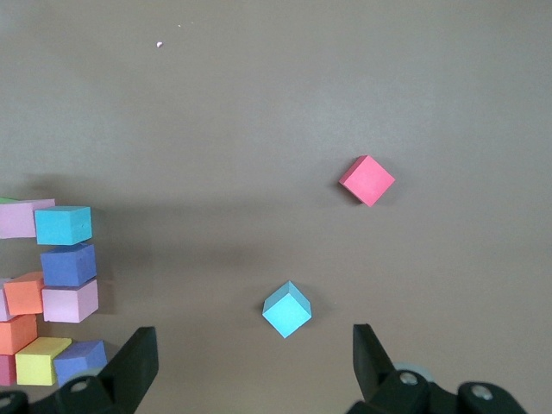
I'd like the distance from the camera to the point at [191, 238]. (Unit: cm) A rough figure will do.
61
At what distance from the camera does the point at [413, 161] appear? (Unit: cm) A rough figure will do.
58
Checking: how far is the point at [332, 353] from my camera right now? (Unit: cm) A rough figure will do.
63
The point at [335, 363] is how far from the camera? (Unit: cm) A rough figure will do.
64
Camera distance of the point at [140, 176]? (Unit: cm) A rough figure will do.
60
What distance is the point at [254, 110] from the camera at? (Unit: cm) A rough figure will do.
58
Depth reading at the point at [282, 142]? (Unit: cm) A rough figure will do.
58
